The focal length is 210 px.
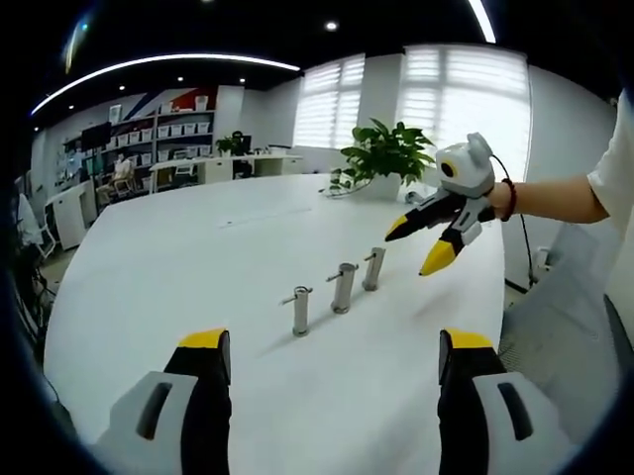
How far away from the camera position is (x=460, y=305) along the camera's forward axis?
29.1 cm

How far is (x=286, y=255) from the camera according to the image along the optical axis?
38.0cm

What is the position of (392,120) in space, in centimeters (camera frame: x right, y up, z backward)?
(82.8, 163.3, -240.9)

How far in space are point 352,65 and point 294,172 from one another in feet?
7.25

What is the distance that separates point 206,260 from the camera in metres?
0.33

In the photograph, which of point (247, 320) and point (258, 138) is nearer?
point (247, 320)

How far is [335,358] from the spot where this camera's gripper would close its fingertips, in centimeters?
10.6

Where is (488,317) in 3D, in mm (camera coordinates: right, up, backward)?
(263, -127, -261)

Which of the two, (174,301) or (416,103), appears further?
(416,103)

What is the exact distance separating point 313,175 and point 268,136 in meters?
4.46

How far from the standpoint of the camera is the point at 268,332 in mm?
218

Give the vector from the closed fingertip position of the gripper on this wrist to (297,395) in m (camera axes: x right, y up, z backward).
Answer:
(-0.034, -0.083, -0.038)

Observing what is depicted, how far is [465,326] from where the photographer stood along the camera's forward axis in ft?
0.81

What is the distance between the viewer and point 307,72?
3421mm

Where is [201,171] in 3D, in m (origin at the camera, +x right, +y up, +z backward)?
(-1.982, 1.066, -2.643)

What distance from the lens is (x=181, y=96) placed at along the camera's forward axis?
10.348 feet

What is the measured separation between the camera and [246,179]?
1.03 m

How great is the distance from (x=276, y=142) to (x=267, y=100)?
1.51 metres

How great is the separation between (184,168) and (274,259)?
4.63 m

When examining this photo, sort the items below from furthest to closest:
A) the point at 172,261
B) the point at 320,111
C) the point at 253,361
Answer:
the point at 320,111 > the point at 172,261 > the point at 253,361

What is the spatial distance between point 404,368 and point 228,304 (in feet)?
0.76

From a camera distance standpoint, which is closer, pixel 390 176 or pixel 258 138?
pixel 390 176

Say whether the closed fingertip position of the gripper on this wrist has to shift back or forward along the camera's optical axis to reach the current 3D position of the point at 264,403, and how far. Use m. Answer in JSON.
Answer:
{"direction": "forward", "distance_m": 0.024}

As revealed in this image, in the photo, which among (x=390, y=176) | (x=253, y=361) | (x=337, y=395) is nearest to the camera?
(x=337, y=395)

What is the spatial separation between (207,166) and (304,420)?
3.08 meters

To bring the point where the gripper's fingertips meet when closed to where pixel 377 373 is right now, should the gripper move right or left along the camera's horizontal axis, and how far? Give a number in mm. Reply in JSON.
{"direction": "right", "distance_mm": 45}

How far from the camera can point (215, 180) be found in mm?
2549
